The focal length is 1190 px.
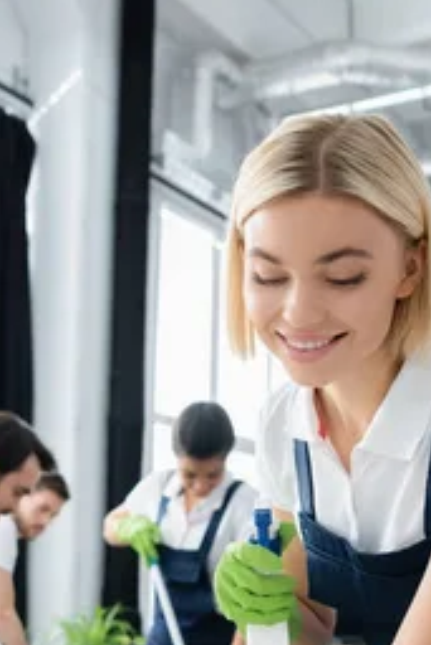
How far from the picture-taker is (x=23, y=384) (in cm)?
482

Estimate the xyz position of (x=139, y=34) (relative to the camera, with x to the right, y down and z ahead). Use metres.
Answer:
(-0.33, -1.26, 5.47)

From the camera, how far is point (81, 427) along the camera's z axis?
505 cm

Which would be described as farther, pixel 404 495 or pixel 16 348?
pixel 16 348

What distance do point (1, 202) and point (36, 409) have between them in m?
0.88

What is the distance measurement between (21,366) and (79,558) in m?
0.85

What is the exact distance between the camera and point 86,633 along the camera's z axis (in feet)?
14.0

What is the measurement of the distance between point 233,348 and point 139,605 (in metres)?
3.95

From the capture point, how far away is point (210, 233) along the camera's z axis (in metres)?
6.61

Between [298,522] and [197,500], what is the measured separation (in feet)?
6.98

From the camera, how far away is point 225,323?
1.33 metres

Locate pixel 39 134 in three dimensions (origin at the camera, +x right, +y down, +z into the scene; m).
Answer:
(-0.76, -0.80, 5.28)

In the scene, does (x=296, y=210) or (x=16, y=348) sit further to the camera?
(x=16, y=348)

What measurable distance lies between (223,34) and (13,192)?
1878mm

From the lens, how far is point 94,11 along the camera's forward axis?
17.5 feet

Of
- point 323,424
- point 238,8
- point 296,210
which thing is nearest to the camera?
point 296,210

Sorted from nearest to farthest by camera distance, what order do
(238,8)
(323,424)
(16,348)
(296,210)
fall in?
1. (296,210)
2. (323,424)
3. (16,348)
4. (238,8)

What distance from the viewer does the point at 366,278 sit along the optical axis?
1.14 meters

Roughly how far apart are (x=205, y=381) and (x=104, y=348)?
1375 mm

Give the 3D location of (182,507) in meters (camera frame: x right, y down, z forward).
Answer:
(-0.10, 0.55, 3.50)

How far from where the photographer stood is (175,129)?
640 cm

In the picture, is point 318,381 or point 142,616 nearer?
point 318,381

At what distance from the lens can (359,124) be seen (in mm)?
1209
